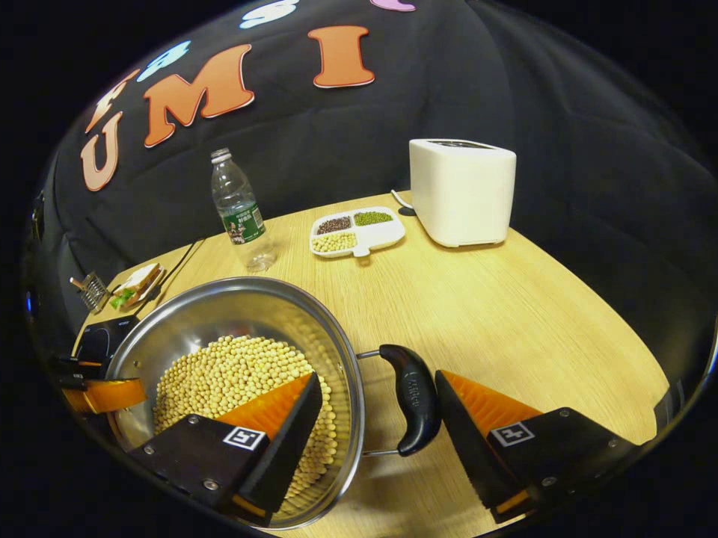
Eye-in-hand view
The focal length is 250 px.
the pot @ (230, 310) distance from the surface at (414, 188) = 39.6 centimetres.
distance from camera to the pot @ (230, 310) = 23.4 centimetres.
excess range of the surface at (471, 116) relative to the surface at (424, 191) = 19.4 centimetres.
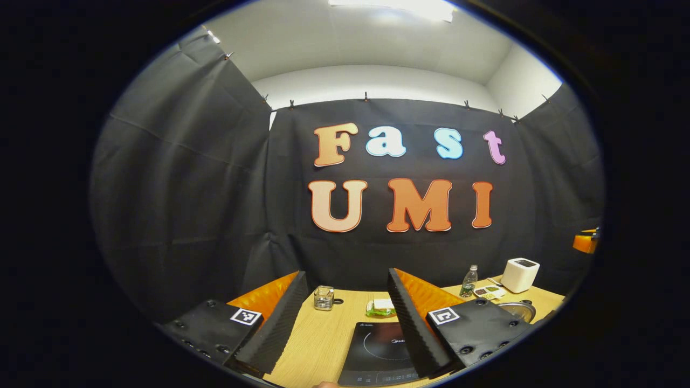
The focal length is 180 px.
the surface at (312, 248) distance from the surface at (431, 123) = 118.0 centimetres.
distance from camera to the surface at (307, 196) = 100.8 centimetres.
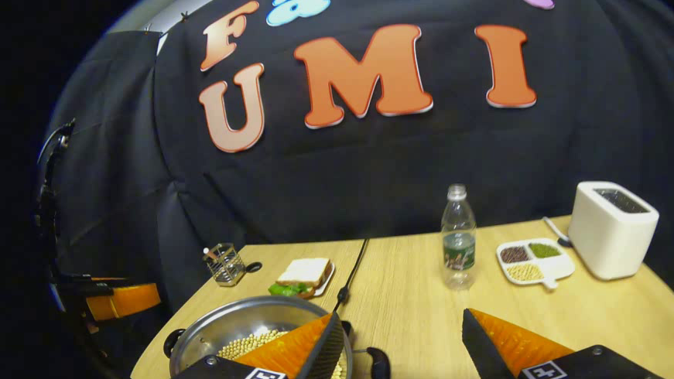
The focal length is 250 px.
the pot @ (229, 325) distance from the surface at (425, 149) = 68.0 centimetres.
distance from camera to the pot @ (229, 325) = 35.6 centimetres.
